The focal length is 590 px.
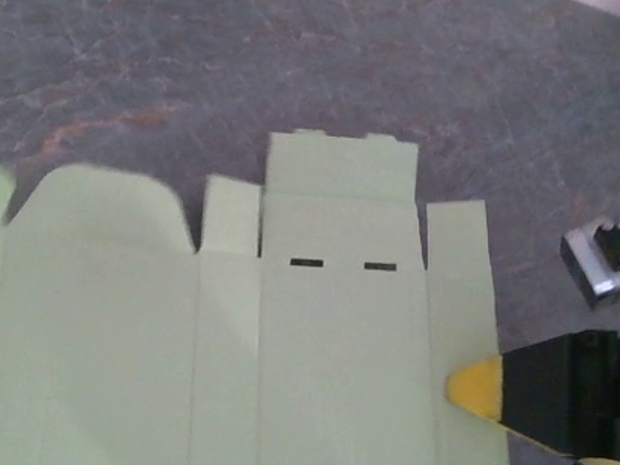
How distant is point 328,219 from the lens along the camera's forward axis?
0.395m

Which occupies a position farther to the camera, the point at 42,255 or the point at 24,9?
the point at 24,9

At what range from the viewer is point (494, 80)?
1.845 ft

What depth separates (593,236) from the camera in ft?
1.062

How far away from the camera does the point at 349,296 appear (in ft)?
1.235

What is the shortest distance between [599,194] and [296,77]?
0.318 m

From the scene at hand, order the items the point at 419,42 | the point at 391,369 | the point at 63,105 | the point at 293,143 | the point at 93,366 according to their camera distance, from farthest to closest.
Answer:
the point at 419,42
the point at 293,143
the point at 391,369
the point at 63,105
the point at 93,366

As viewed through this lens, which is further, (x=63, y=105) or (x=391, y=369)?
(x=391, y=369)

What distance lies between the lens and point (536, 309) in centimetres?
46.8

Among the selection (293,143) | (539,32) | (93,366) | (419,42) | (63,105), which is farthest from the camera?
(539,32)

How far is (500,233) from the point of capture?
0.482 metres

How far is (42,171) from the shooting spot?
0.317 m

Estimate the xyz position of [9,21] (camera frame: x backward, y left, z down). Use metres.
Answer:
(-0.343, 0.178, -0.125)

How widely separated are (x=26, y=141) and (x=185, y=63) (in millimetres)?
123

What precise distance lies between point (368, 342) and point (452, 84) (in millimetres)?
267

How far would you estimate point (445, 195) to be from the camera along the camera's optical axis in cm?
46.7

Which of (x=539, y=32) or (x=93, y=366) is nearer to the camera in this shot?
(x=93, y=366)

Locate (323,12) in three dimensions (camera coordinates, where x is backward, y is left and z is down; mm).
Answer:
(-483, -10, -174)

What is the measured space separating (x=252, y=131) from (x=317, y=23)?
0.129m

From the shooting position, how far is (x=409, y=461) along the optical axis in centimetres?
34.4

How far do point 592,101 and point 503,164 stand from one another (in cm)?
18.2

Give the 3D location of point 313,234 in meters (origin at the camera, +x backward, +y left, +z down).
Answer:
(-0.385, -0.001, 0.002)

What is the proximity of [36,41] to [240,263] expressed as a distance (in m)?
0.180
